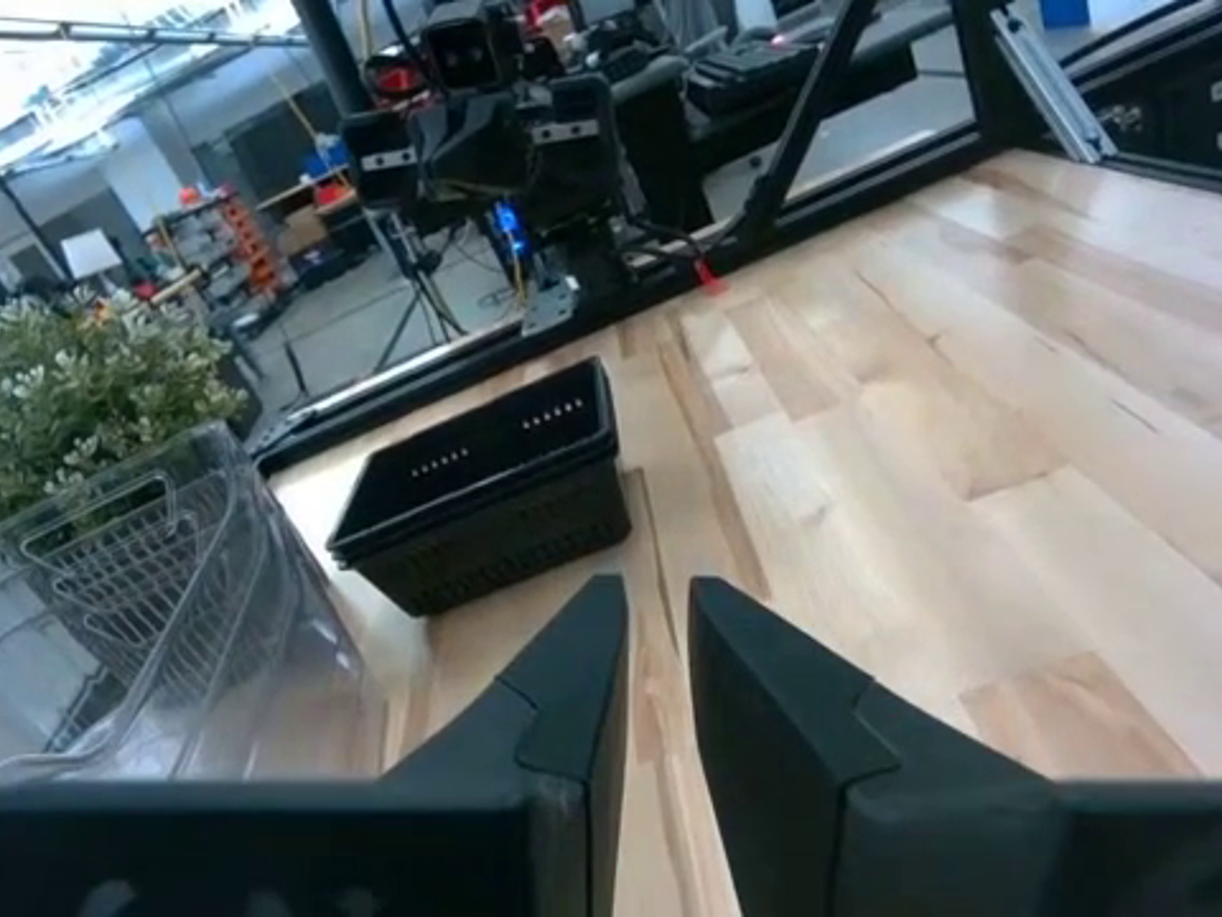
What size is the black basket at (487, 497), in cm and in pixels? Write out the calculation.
True size ≈ 15.5 cm
Edges: (336, 558), (617, 445)
Apparent size = sqrt((617 - 336)^2 + (558 - 445)^2) = 303 px
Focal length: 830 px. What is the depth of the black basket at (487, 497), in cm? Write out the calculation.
Depth = focal length * true size / apparent size = 830 * 15.5 / 303 = 42.5 cm
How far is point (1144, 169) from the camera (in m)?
0.489
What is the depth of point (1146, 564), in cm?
26.7
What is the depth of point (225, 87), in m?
4.012
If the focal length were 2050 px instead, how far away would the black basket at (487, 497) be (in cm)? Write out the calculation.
Depth = focal length * true size / apparent size = 2050 * 15.5 / 303 = 104.9 cm
